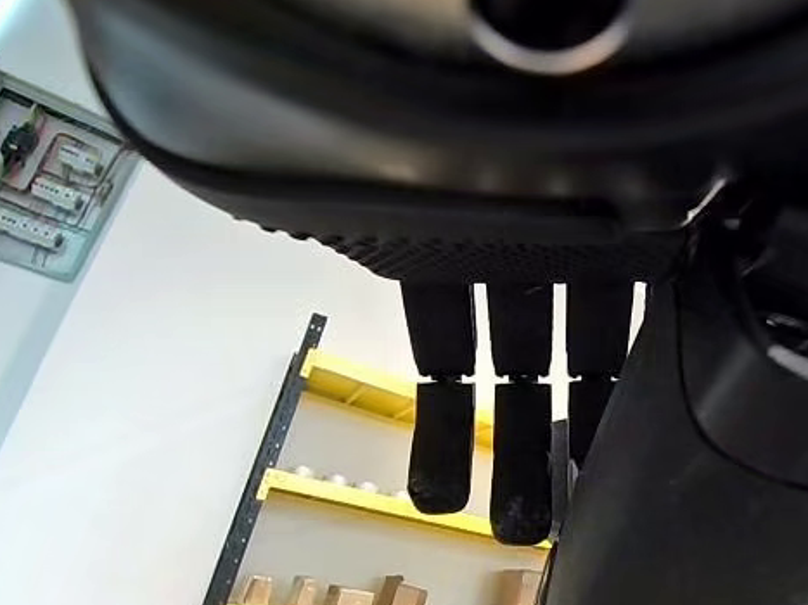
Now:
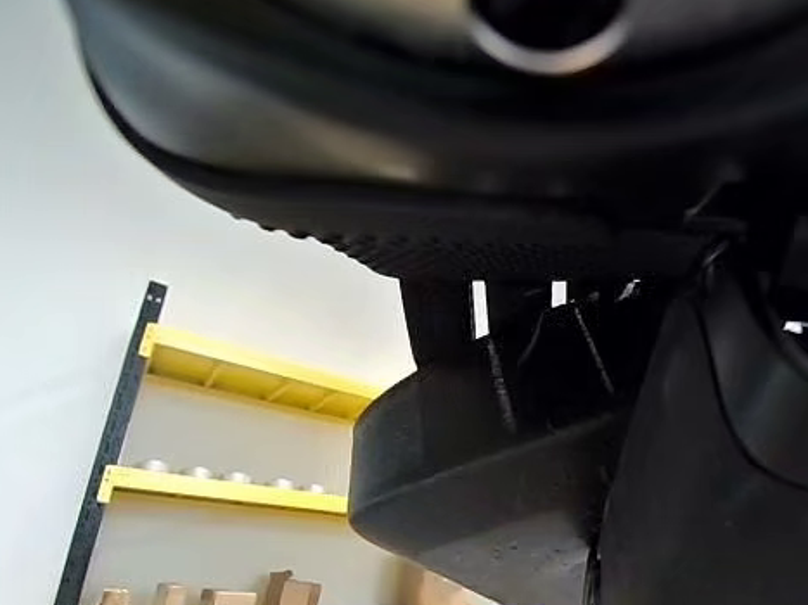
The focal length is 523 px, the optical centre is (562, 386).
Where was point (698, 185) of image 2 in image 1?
on the gripper
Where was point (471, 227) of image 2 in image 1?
on the gripper
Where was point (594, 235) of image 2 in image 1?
on the gripper
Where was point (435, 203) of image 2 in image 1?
on the gripper
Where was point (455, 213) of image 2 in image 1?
on the gripper
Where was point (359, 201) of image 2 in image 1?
on the gripper
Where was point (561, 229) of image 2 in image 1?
on the gripper
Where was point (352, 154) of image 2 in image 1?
on the gripper
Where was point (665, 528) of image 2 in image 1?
on the gripper
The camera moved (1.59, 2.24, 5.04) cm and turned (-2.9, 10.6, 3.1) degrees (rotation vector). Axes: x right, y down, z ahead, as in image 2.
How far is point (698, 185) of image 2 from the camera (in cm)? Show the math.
Match in image 1: it moves with the camera, so can't triangulate
Depth ≈ 6.4 cm
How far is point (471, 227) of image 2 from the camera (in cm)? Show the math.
Match in image 1: it moves with the camera, so can't triangulate
Depth ≈ 6.9 cm
